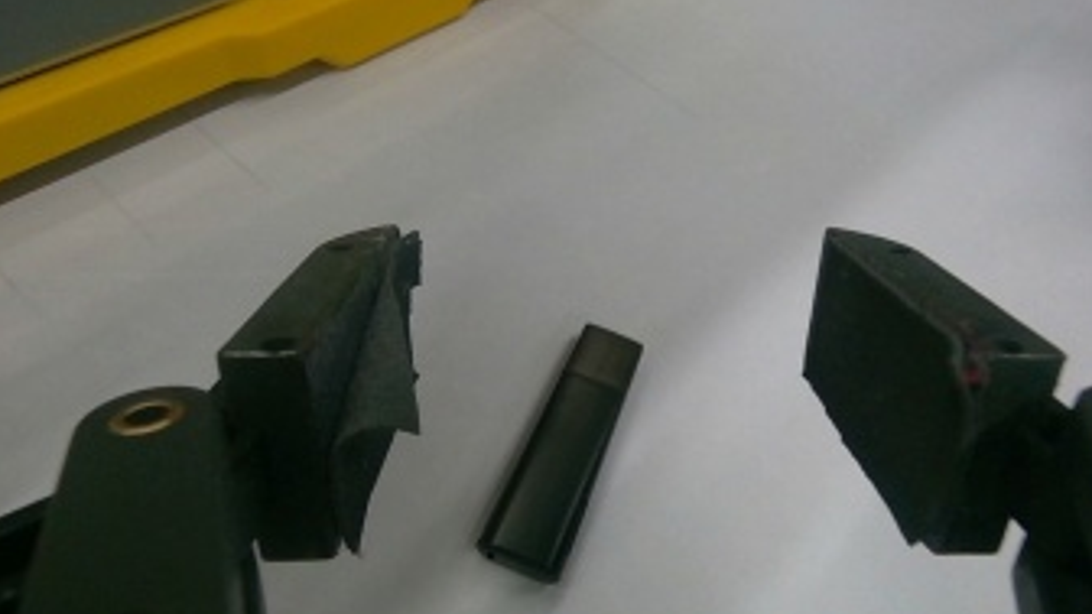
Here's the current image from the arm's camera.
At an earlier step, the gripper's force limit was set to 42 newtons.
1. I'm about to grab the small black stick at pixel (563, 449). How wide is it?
1.6 centimeters wide.
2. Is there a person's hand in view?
No, there isn't.
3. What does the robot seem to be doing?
The gripper seems to be lining up to pick up the small object between its open jaws.
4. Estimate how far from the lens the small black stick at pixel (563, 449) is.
Depth: 15.2 centimeters.
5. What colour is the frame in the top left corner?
Yellow
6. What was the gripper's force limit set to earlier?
It was set to 42 newtons.
